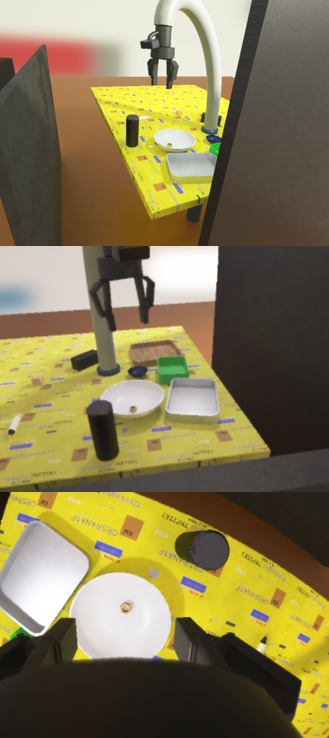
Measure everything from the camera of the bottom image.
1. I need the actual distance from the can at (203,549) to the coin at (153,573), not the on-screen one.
~15.2 centimeters.
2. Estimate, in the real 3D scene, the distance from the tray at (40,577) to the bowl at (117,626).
~18.3 centimeters.
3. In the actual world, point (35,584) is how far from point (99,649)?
~18.4 centimeters.
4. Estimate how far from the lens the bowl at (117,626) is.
~42.5 centimeters.
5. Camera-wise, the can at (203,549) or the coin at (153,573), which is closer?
The can.
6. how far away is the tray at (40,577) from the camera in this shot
~37.3 centimeters.
